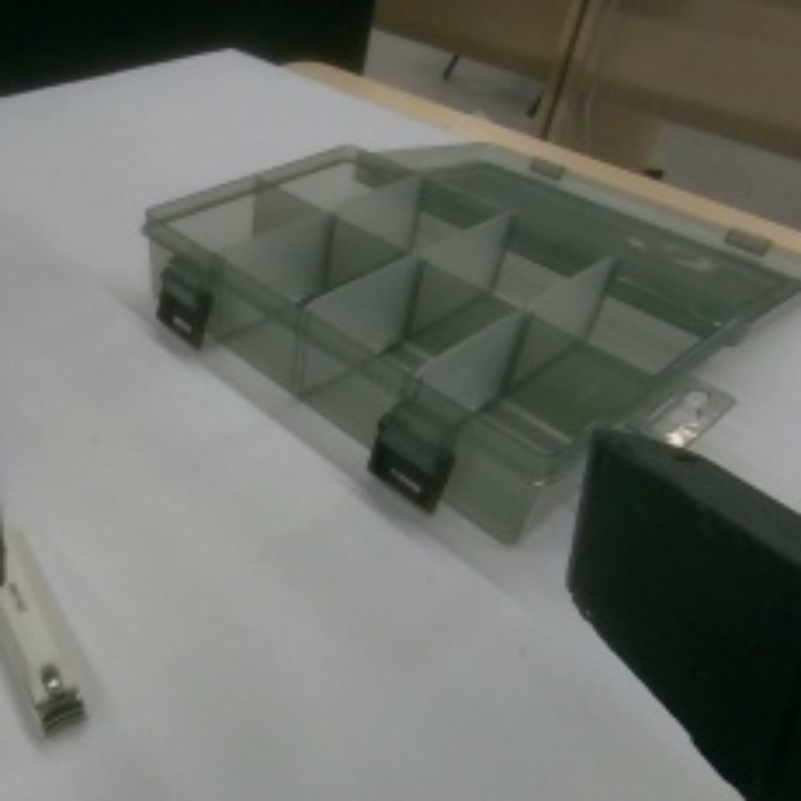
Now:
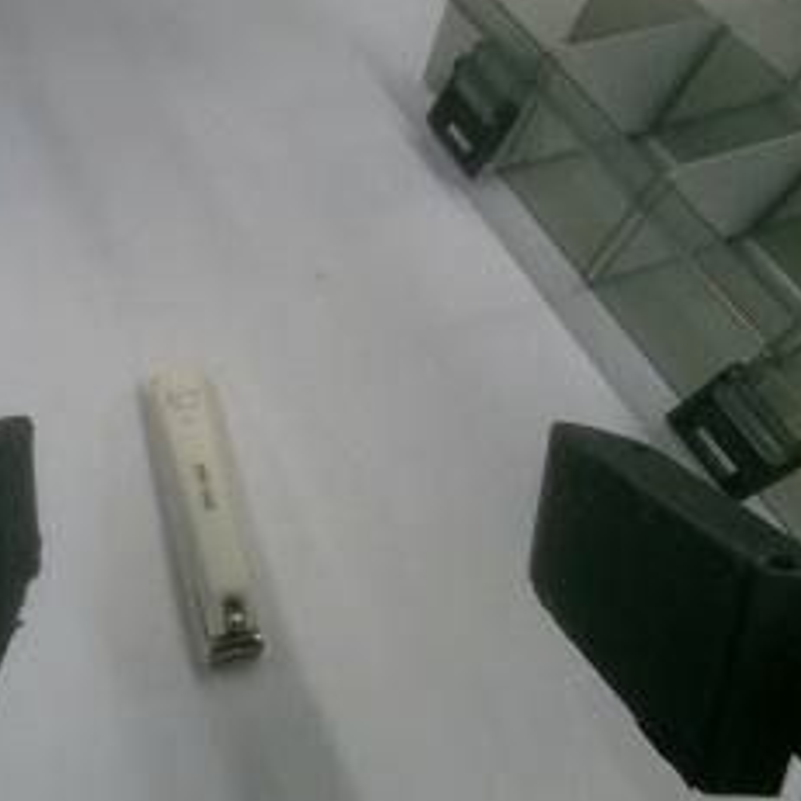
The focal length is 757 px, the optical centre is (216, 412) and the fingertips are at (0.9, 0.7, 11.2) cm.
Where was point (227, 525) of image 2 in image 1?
[37, 619]
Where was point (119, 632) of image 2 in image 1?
out of view
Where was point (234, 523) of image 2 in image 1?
[44, 618]
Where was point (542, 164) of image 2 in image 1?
[248, 329]
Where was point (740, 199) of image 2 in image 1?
[378, 318]
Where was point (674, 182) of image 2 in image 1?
[312, 312]
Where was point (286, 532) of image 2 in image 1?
[94, 622]
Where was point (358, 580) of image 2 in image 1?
[159, 643]
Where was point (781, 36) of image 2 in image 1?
[381, 214]
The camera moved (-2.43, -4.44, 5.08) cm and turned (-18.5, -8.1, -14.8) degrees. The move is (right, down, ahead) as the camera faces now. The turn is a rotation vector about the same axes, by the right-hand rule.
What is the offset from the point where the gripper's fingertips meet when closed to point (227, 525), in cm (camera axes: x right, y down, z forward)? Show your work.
Same point in image 1: (37, 619)
Lens distortion: small
With the camera's turn undone = (37, 619) rotated by (18.5, 8.1, 14.8) degrees = (136, 334)
Parallax in y = 334 - 525 = -191 px
Pixels from centre = 334 - 412 = -78 px
Depth = (focal length * move down - pixels from centre * move ahead) / parallax = (757 * (-4.44) - (-78) * 5.08) / (-191) = (-3361.08 - (-396.24)) / (-191) = -2964.84 / (-191) = 15.5 cm
Right of the camera = (x - centre x) * depth / focal length = (227 - 216) * 15.5 / 757 = 0.2 cm
Down from the camera = (y - centre y) * depth / focal length = (525 - 412) * 15.5 / 757 = 2.3 cm
From the fingertips = (right, down, depth) - fingertips = (0.2, 2.3, 15.5) - (0.9, 0.7, 11.2) = (-0.7, 1.6, 4.3) cm
Would closing now pinch that exact spot? no
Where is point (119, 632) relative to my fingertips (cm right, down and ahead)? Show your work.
Same point in image 1: out of view, so can't triangulate
Depth: about 15.7 cm
Right of the camera = (x - centre x) * depth / focal length = (119 - 216) * 15.7 / 757 = -2.0 cm
Down from the camera = (y - centre y) * depth / focal length = (632 - 412) * 15.7 / 757 = 4.6 cm
From the fingertips = (right, down, depth) - fingertips = (-2.0, 4.6, 15.7) - (0.9, 0.7, 11.2) = (-2.9, 3.9, 4.5) cm
Would closing now pinch that exact spot? no
